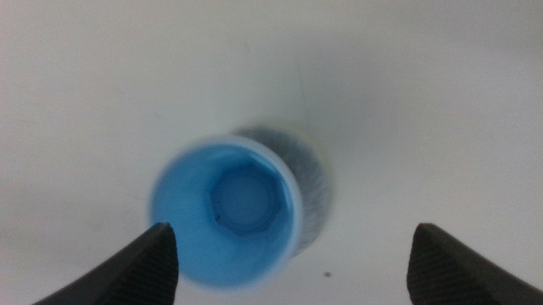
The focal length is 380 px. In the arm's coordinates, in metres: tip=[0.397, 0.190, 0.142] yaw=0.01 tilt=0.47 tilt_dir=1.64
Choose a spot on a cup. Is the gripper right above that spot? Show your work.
Cup: pixel (234, 202)
Going straight down, the gripper lands at: (286, 227)
Gap right in the picture ≈ -0.034 m
Gap up in the picture ≈ 0.016 m
Picture right, in the arm's axes = (cos(yaw), sin(yaw)) = (cos(0.01), sin(0.01)) = (1.000, 0.010)
Picture up, in the arm's axes = (-sin(yaw), cos(yaw)) = (-0.010, 1.000)
Move = gap right × picture right + gap up × picture up = -0.034 × (1.000, 0.010) + 0.016 × (-0.010, 1.000) = (-0.034, 0.016) m
Target = tip + move = (0.397, 0.190) + (-0.034, 0.016) = (0.363, 0.206) m
Length of the move = √((-0.034)² + 0.016²) = 0.038 m
Lined up (within 0.02 m)? 0.038 ≥ 0.02, so no
